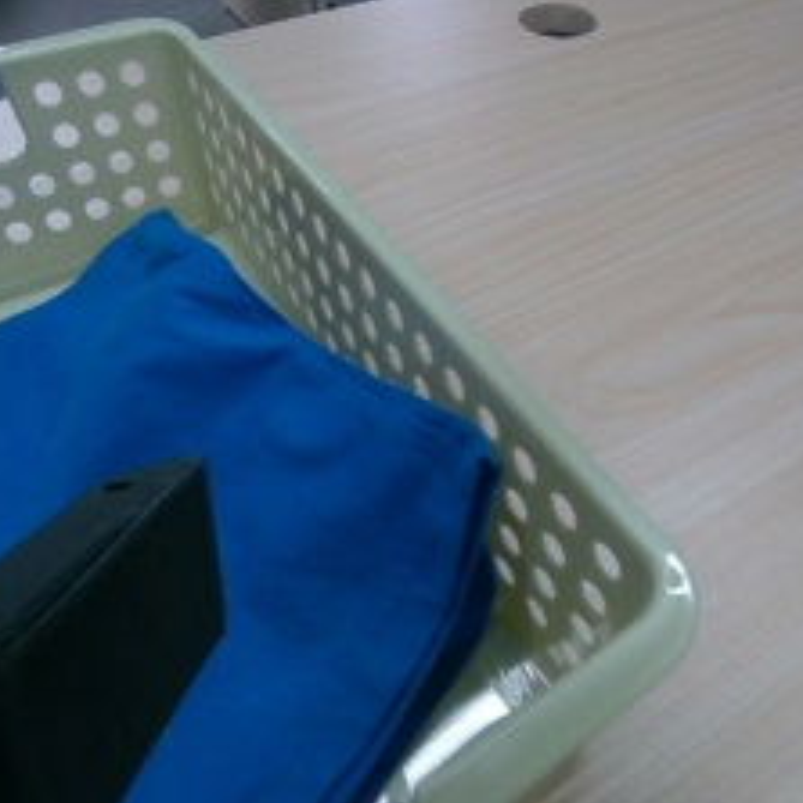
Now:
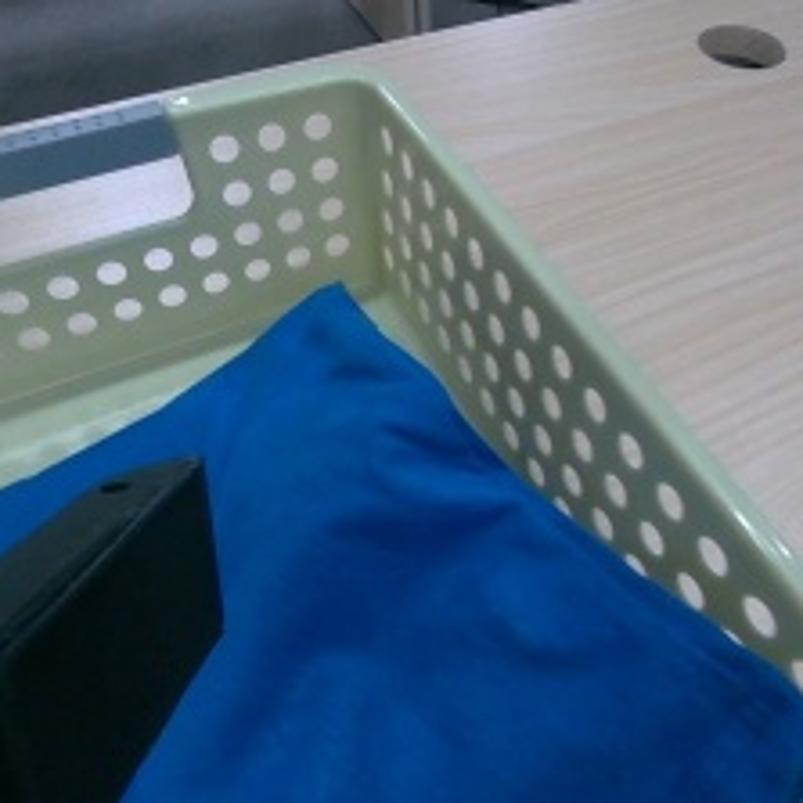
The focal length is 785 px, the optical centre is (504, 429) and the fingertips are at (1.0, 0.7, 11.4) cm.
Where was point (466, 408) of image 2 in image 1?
[285, 312]
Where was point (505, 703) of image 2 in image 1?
[279, 498]
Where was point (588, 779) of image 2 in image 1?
[341, 541]
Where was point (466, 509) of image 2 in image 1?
[249, 354]
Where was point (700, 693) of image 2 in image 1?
[416, 452]
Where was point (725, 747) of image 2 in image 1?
[434, 489]
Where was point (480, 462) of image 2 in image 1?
[262, 319]
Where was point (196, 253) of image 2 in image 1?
[35, 192]
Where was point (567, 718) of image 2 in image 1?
[321, 496]
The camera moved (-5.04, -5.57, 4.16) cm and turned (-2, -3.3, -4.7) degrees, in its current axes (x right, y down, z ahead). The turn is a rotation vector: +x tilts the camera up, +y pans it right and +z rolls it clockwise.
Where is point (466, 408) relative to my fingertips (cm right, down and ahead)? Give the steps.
In image 1: (285, 312)
Lens distortion: small
Without the rotation = (285, 312) rotated by (2, 3.3, 4.7) degrees = (343, 270)
Disparity in y = 270 − 408 = -138 px
Pixels from centre = 270 − 429 = -159 px
Depth = (focal length × move down − pixels from centre × move ahead) ÷ disparity = (785 × (-5.57) − (-159) × 4.16) ÷ (-138) = (-4372.45 − (-661.44)) ÷ (-138) = -3711.01 ÷ (-138) = 26.9 cm
Right of the camera = (x − centre x) × depth ÷ focal length = (466 − 504) × 26.9 ÷ 785 = -1.3 cm
Down from the camera = (y − centre y) × depth ÷ focal length = (408 − 429) × 26.9 ÷ 785 = -0.7 cm
From the fingertips = (right, down, depth) − fingertips = (-1.3, -0.7, 26.9) − (1.0, 0.7, 11.4) = (-2.3, -1.4, 15.5) cm
Between the fingers? no
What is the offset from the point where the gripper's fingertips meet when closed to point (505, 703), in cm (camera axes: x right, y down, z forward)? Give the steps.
In image 1: (279, 498)
Lens distortion: small
Without the rotation = (279, 498) rotated by (2, 3.3, 4.7) degrees = (324, 453)
Disparity in y = 453 − 703 = -250 px
Pixels from centre = 453 − 429 = 24 px
Depth = (focal length × move down − pixels from centre × move ahead) ÷ disparity = (785 × (-5.57) − 24 × 4.16) ÷ (-250) = (-4372.45 − 99.84) ÷ (-250) = -4472.29 ÷ (-250) = 17.9 cm
Right of the camera = (x − centre x) × depth ÷ focal length = (505 − 504) × 17.9 ÷ 785 = 0.0 cm
Down from the camera = (y − centre y) × depth ÷ focal length = (703 − 429) × 17.9 ÷ 785 = 6.2 cm
From the fingertips = (right, down, depth) − fingertips = (0.0, 6.2, 17.9) − (1.0, 0.7, 11.4) = (-1.0, 5.5, 6.5) cm
Between the fingers? no
